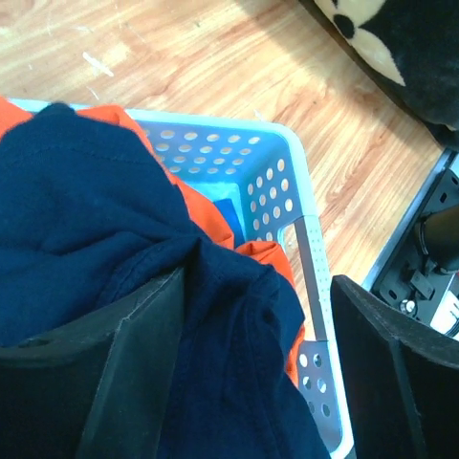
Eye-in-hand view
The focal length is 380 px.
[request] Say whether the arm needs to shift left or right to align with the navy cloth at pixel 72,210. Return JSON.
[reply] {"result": "left"}
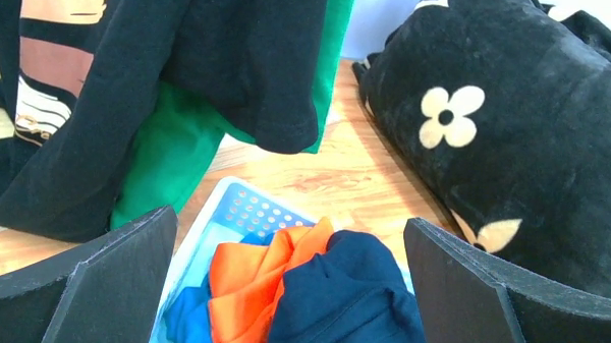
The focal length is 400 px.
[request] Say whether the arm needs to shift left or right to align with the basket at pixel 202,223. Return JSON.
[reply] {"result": "left"}
